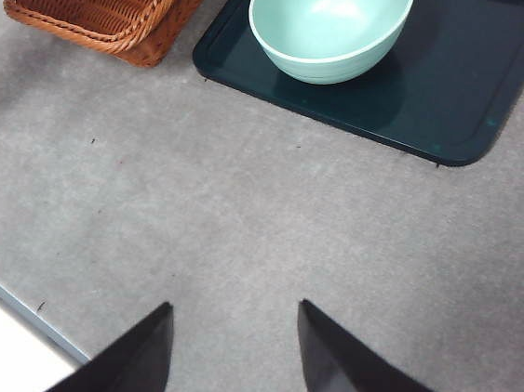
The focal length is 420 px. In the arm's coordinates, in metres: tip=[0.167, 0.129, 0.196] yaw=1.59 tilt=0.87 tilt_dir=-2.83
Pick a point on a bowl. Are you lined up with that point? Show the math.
Bowl: pixel (324, 38)
Spot straight below the gripper: (318, 374)
Gap right in the picture ≈ 0.029 m
Gap up in the picture ≈ 0.274 m
Picture right, in the arm's axes = (cos(yaw), sin(yaw)) = (cos(1.59), sin(1.59)) = (-0.019, 1.000)
Picture up, in the arm's axes = (-sin(yaw), cos(yaw)) = (-1.000, -0.019)
Move = gap right * picture right + gap up * picture up = 0.029 * (-0.019, 1.000) + 0.274 * (-1.000, -0.019) = (-0.275, 0.024) m
Goal = tip + move = (0.167, 0.129) + (-0.275, 0.024) = (-0.108, 0.153) m
Length of the move = sqrt((-0.275)^2 + 0.024^2) = 0.276 m
Lined up (within 0.02 m)? 0.276 >= 0.02, so no
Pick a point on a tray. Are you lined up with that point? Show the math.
Tray: pixel (436, 101)
Spot straight below the gripper: (318, 374)
Gap right in the picture ≈ 0.105 m
Gap up in the picture ≈ 0.192 m
Picture right, in the arm's axes = (cos(yaw), sin(yaw)) = (cos(1.59), sin(1.59)) = (-0.019, 1.000)
Picture up, in the arm's axes = (-sin(yaw), cos(yaw)) = (-1.000, -0.019)
Move = gap right * picture right + gap up * picture up = 0.105 * (-0.019, 1.000) + 0.192 * (-1.000, -0.019) = (-0.194, 0.101) m
Goal = tip + move = (0.167, 0.129) + (-0.194, 0.101) = (-0.027, 0.230) m
Length of the move = sqrt((-0.194)^2 + 0.101^2) = 0.219 m
Lined up (within 0.02 m)? 0.219 >= 0.02, so no
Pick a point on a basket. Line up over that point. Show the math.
Basket: pixel (134, 27)
Spot straight below the gripper: (318, 374)
Gap right in the picture ≈ -0.121 m
Gap up in the picture ≈ 0.269 m
Picture right, in the arm's axes = (cos(yaw), sin(yaw)) = (cos(1.59), sin(1.59)) = (-0.019, 1.000)
Picture up, in the arm's axes = (-sin(yaw), cos(yaw)) = (-1.000, -0.019)
Move = gap right * picture right + gap up * picture up = -0.121 * (-0.019, 1.000) + 0.269 * (-1.000, -0.019) = (-0.267, -0.126) m
Goal = tip + move = (0.167, 0.129) + (-0.267, -0.126) = (-0.100, 0.003) m
Length of the move = sqrt((-0.267)^2 + (-0.126)^2) = 0.295 m
Lined up to begin with (within 0.02 m)? 0.295 >= 0.02, so no
